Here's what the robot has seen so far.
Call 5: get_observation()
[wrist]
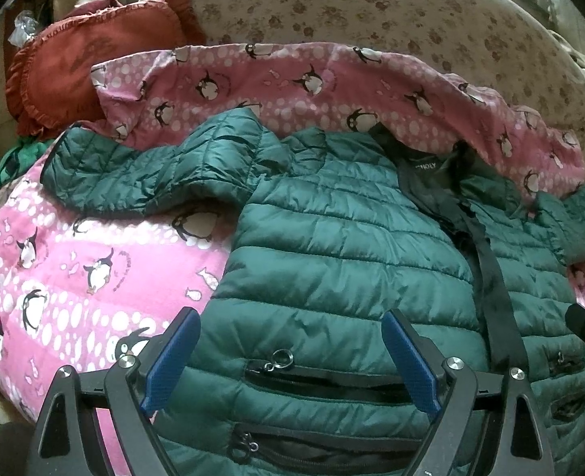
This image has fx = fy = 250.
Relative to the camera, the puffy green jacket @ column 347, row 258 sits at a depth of 185 millimetres.
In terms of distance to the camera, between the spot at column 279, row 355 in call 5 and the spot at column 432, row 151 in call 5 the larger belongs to the spot at column 432, row 151 in call 5.
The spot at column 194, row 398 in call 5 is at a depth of 112 millimetres.
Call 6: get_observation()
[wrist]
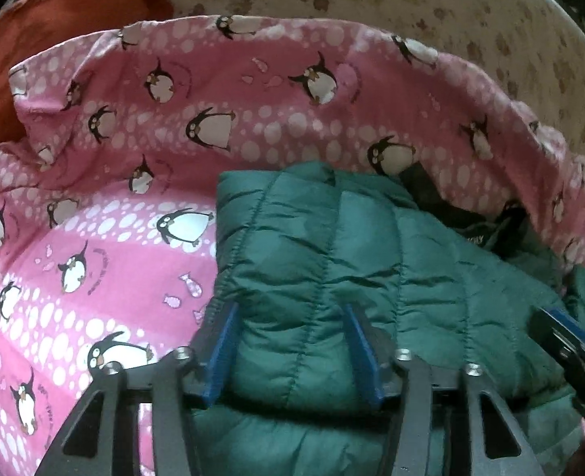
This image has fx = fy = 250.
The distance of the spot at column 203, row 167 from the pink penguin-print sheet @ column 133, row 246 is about 111 millimetres.
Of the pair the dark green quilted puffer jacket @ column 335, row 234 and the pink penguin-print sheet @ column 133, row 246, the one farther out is the pink penguin-print sheet.
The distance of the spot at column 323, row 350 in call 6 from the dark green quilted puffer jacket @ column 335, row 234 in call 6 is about 71 millimetres.
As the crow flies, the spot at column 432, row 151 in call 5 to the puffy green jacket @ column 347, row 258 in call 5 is 299 millimetres.
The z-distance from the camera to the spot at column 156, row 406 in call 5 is 58 millimetres.
